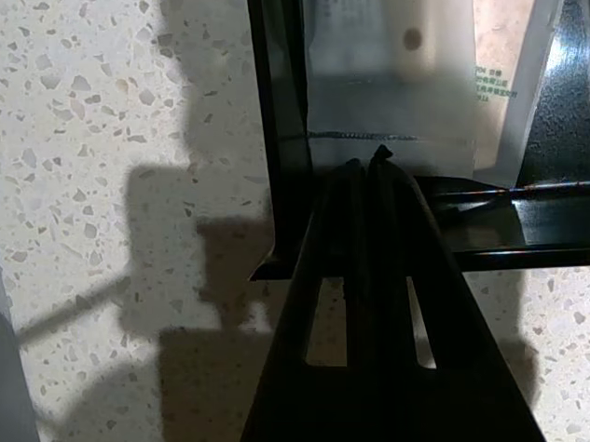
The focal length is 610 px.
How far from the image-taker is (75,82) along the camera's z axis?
0.593 ft

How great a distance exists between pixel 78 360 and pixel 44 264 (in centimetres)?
3.4

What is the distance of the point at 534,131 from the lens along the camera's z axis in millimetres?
152

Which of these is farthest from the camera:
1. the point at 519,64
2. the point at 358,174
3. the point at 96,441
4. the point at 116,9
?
the point at 96,441

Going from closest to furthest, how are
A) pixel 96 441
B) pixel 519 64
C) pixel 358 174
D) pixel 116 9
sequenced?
pixel 358 174 < pixel 519 64 < pixel 116 9 < pixel 96 441

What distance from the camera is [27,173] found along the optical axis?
190 mm

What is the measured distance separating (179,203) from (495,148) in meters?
0.092

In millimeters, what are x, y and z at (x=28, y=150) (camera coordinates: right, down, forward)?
(-81, -22, 188)

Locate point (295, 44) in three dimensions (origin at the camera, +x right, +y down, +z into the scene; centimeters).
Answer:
(0.0, -4.3, 14.5)

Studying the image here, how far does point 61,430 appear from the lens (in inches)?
8.29

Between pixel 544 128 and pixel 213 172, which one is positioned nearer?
pixel 544 128

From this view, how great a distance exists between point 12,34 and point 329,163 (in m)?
0.104

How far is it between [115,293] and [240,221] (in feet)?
0.159

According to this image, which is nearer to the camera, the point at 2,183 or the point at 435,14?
the point at 435,14

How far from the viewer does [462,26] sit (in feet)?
0.475

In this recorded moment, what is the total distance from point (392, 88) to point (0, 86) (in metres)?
0.119

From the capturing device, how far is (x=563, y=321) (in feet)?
0.567

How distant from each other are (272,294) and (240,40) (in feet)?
0.247

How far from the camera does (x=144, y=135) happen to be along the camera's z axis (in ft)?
0.594

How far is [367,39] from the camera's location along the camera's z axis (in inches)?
5.58

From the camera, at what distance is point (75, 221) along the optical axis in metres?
0.191

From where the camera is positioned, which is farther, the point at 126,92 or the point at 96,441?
the point at 96,441

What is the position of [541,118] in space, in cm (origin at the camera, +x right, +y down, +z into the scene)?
(6.3, -2.6, 15.1)
